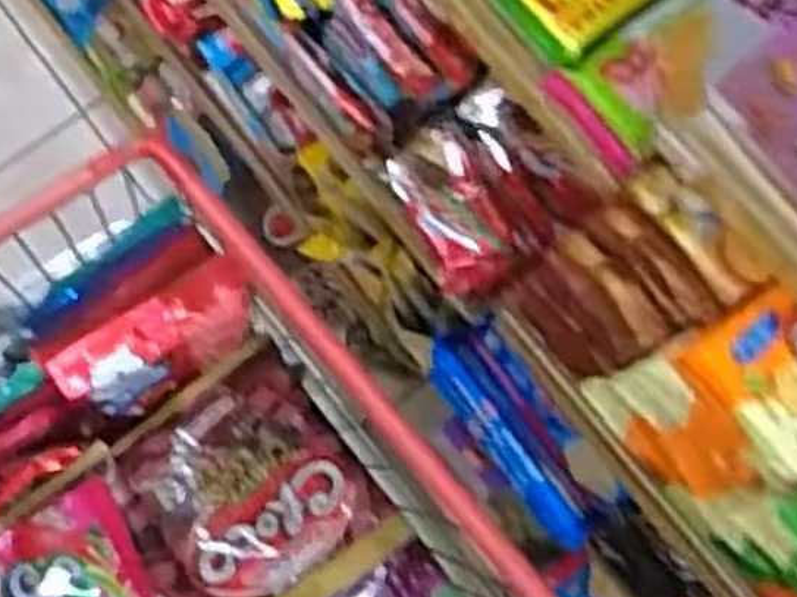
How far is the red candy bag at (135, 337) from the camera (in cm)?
72.8
